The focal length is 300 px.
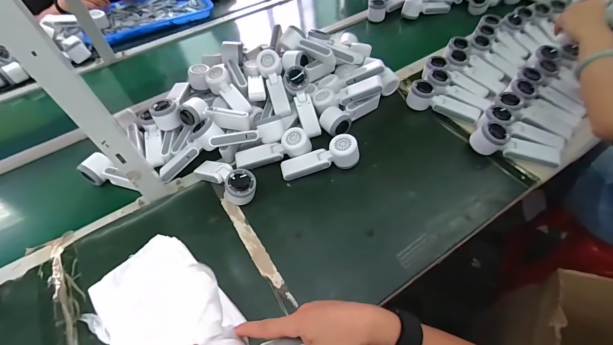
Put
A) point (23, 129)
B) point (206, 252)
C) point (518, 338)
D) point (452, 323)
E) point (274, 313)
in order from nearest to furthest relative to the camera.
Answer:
point (274, 313) → point (206, 252) → point (518, 338) → point (452, 323) → point (23, 129)

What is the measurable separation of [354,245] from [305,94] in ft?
1.197

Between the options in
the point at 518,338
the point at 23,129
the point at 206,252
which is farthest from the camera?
the point at 23,129

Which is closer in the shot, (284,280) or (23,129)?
(284,280)

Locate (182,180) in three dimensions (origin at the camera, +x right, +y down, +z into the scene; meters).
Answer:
(-0.270, 0.018, 0.650)

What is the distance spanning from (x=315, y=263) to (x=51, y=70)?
47.2 cm

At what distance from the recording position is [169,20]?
1.104 m

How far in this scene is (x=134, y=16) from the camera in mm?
1149

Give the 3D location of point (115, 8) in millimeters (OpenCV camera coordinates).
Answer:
(-778, -668, 1216)

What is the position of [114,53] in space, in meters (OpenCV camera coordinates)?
(-0.659, -0.408, 1.021)

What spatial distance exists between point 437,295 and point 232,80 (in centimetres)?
99.0

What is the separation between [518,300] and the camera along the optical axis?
25.71 inches

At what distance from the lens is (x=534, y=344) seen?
1.895ft

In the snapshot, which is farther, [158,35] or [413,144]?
[158,35]

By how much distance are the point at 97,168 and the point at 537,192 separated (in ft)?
4.896

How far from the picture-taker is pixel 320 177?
643mm

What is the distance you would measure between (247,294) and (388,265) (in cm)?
24.6

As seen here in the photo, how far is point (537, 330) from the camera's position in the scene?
58.1 centimetres

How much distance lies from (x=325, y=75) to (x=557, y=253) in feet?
2.692

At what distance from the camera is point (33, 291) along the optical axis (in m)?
0.527

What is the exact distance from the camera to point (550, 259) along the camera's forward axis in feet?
2.903

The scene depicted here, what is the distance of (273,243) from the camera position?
549 millimetres

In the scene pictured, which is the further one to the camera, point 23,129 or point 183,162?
point 23,129
